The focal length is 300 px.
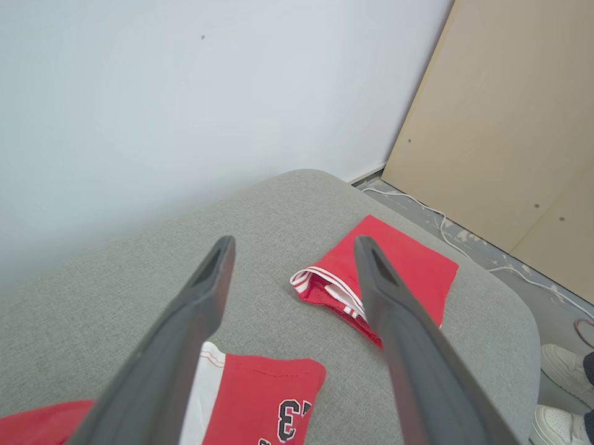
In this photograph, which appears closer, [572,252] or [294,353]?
[294,353]

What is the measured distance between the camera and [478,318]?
1.322 ft

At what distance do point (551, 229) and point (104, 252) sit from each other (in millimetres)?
1413

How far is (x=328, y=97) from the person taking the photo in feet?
2.556

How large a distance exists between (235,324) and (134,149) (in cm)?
33.3

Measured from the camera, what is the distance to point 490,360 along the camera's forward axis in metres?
0.356

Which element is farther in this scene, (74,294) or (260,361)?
(74,294)

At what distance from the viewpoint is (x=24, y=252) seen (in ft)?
1.379

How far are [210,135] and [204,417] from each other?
47.6 centimetres

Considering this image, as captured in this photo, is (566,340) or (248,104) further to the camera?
(566,340)

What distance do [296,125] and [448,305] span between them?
528mm

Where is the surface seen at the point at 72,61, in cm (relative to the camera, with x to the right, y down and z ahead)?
(-27.5, -19.7, 34.7)

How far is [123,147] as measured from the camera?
0.449m

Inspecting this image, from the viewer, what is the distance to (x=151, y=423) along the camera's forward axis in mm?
56

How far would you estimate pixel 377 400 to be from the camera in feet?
0.934

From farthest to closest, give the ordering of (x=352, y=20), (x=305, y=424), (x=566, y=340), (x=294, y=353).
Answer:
(x=566, y=340) > (x=352, y=20) > (x=294, y=353) > (x=305, y=424)

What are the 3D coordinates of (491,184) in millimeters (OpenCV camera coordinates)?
(763, -151, 1182)

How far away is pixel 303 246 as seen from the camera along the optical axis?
0.426 metres

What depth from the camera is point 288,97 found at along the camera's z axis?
0.666 metres

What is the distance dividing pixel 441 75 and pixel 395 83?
25.2cm

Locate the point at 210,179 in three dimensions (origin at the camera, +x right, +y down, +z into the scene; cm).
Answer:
(-17.9, -9.0, 61.9)

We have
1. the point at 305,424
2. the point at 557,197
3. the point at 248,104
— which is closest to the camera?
the point at 305,424

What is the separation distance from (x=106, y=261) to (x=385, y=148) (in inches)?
45.94
